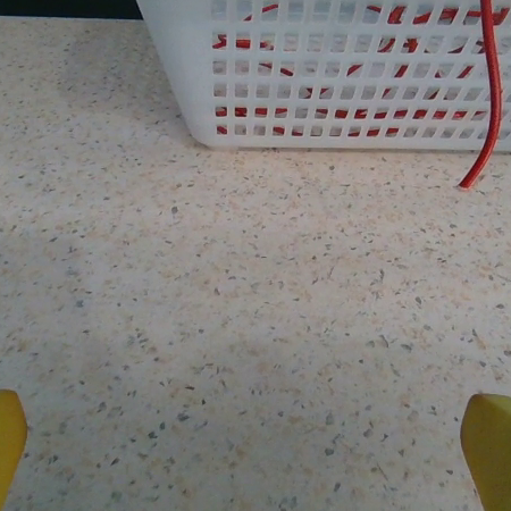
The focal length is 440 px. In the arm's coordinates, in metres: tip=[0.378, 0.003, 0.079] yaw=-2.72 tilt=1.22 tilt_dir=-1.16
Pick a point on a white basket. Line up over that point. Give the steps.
White basket: at (367, 66)
Spot straight below the gripper: (234, 502)
Gap right in the image ≈ 0.058 m
Gap up in the image ≈ 0.169 m
Image right, in the arm's axes = (cos(yaw), sin(yaw)) = (cos(-2.72), sin(-2.72)) = (-0.912, -0.409)
Image up, in the arm's axes = (-sin(yaw), cos(yaw)) = (0.409, -0.912)
Move = gap right × image right + gap up × image up = 0.058 × (-0.912, -0.409) + 0.169 × (0.409, -0.912) = (0.016, -0.178) m
New position = tip + move = (0.378, 0.003) + (0.016, -0.178) = (0.394, -0.175) m
Distance to move = √(0.016² + (-0.178)²) = 0.179 m
Already lined up (within 0.02 m)? 0.179 ≥ 0.02, so no
